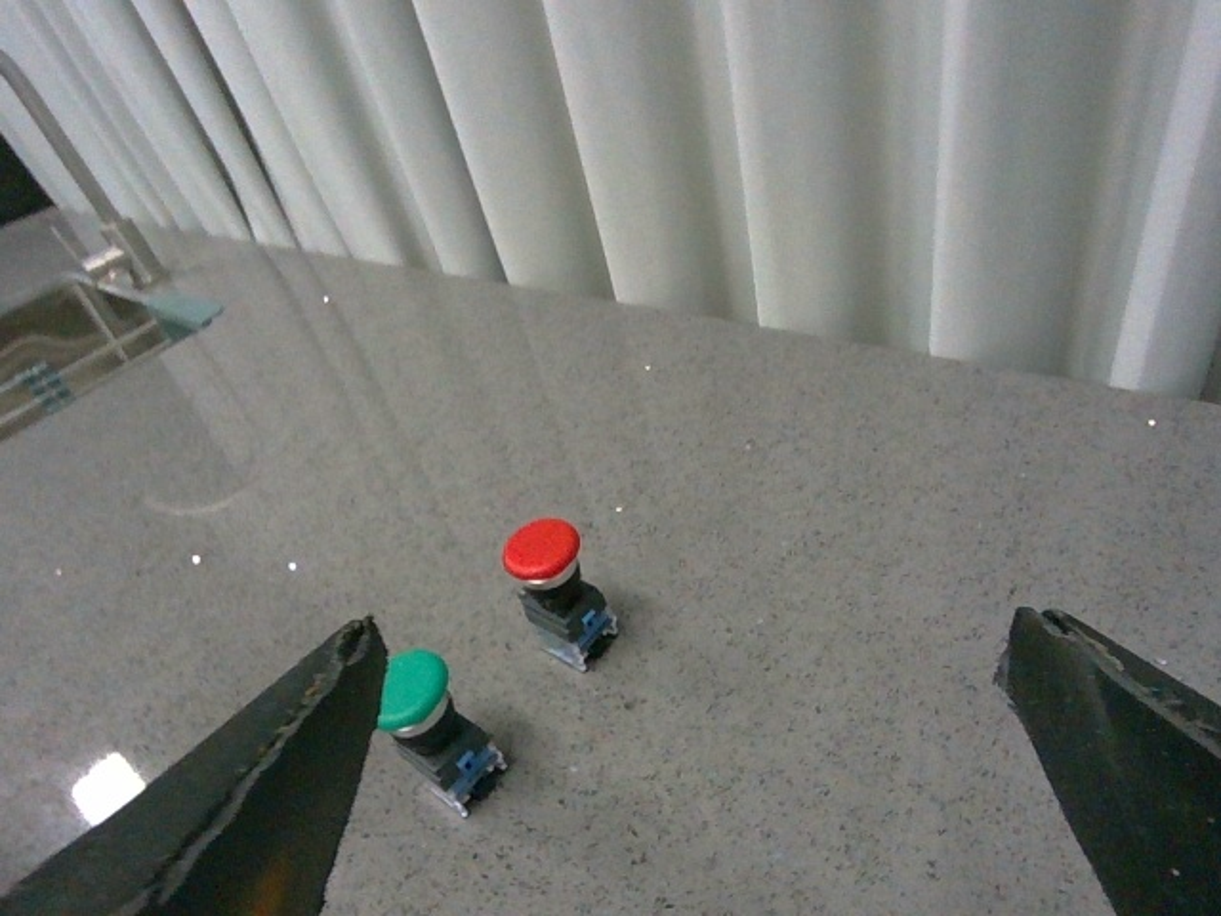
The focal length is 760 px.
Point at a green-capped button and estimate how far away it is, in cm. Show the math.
Position in the image: (413, 687)
Opposite edges: (409, 726), (421, 649)
Size in the image = √((421 − 409)² + (726 − 649)²) = 78 px
Physical size ≈ 3.3 cm
Distance = focal length × physical size ÷ size in the image = 760 × 3.3 ÷ 78 = 32.2 cm
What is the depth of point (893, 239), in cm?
54.1
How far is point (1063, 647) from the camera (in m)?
0.088
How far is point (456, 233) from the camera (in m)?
0.778
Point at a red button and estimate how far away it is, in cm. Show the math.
Position in the image: (544, 544)
Opposite edges: (504, 550), (577, 550)
Size in the image = 577 − 504 = 73 px
Physical size ≈ 3.5 cm
Distance = focal length × physical size ÷ size in the image = 760 × 3.5 ÷ 73 = 36.4 cm
